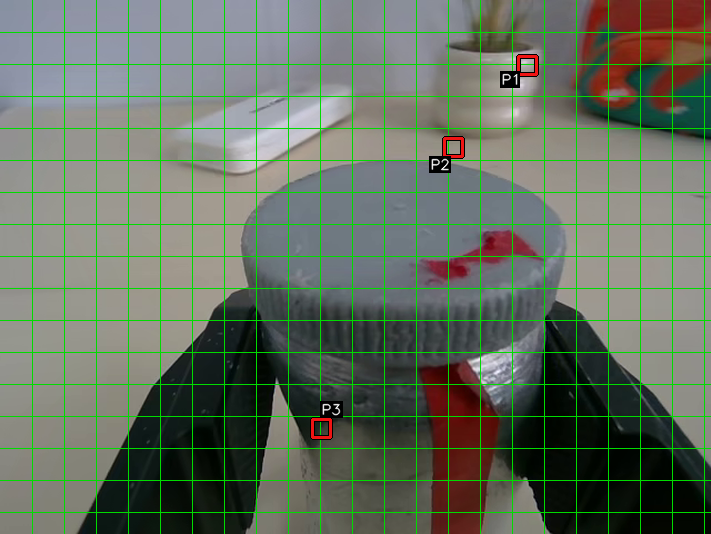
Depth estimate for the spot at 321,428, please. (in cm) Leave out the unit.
6.7

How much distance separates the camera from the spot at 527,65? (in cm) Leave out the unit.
41.4

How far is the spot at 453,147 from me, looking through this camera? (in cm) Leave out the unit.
42.3

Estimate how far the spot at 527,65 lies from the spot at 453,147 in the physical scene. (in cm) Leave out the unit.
10.3

